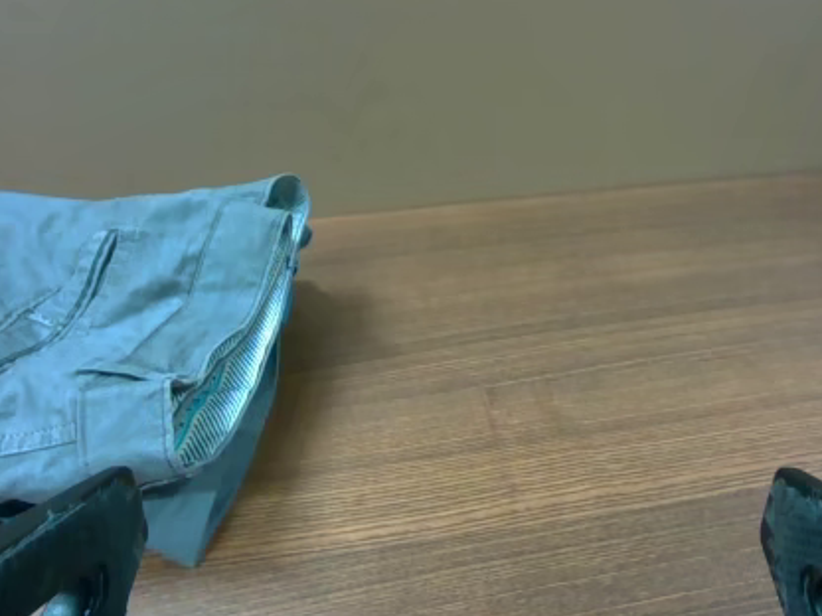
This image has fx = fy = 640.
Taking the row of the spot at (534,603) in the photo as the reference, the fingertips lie above it.
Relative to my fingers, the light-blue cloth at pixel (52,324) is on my left.
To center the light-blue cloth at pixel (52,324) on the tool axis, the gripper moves 21.7 centimetres left and 10.1 centimetres down.
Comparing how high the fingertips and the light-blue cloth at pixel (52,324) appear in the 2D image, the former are lower.
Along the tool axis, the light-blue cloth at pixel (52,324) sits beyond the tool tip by 22.1 centimetres.
